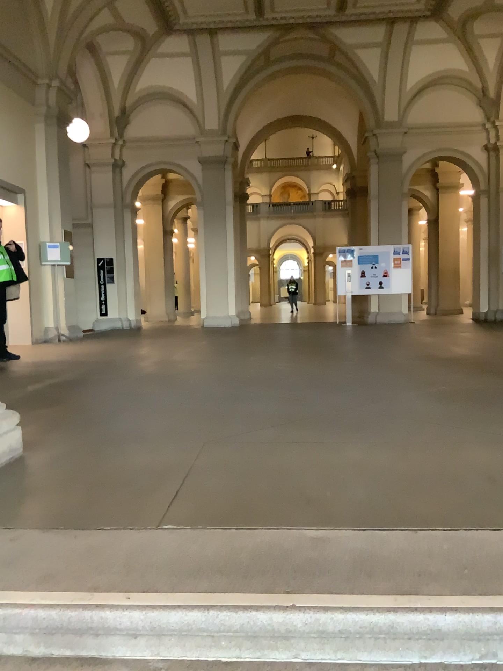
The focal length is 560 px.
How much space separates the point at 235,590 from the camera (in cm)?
136

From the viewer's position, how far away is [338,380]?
14.5ft

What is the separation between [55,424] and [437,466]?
2068mm

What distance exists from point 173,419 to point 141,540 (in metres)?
1.63

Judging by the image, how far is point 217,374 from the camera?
4.82 m

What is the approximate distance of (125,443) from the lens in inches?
108

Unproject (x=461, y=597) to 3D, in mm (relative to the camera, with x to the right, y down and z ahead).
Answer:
(495, 633, 1312)

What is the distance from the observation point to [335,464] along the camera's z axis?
92.4 inches

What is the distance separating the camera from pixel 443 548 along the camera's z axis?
5.09 feet

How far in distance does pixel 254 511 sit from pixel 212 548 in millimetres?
291

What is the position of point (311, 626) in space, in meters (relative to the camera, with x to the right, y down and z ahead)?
(0.14, 0.70, 1.30)

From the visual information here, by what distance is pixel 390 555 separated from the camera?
1516 mm

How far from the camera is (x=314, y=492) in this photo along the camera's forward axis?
2.01 m

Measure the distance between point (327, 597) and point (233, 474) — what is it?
951 millimetres

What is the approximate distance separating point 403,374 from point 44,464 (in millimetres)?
3039

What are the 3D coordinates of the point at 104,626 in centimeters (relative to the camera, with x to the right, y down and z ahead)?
(-35, 72, 134)

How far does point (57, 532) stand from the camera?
67.1 inches
